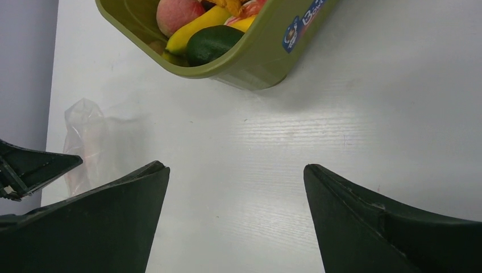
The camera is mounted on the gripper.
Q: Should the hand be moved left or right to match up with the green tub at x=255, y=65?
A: right
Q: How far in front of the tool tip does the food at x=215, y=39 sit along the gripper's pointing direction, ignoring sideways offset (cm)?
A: roughly 15.9 centimetres
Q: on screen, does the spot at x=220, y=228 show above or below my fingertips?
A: below
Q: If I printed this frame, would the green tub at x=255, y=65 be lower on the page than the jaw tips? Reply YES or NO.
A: NO
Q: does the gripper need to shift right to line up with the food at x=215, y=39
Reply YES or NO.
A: NO
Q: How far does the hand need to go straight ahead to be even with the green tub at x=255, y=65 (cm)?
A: roughly 13.9 centimetres
